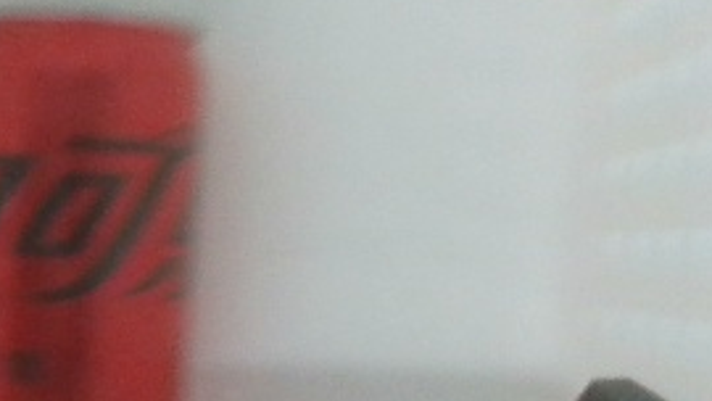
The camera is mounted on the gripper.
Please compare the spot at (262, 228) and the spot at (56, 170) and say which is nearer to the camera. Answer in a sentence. Between the spot at (262, 228) and the spot at (56, 170), the one closer to the camera is the spot at (56, 170).
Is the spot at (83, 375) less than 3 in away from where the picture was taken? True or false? False.
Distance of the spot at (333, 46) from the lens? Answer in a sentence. The distance between the lens and the spot at (333, 46) is 10.8 in.
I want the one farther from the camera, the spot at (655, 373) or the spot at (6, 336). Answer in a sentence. Between the spot at (655, 373) and the spot at (6, 336), the greater distance from the camera belongs to the spot at (655, 373).
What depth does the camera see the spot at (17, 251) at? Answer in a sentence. From where the picture was taken, the spot at (17, 251) is about 8.1 in away.
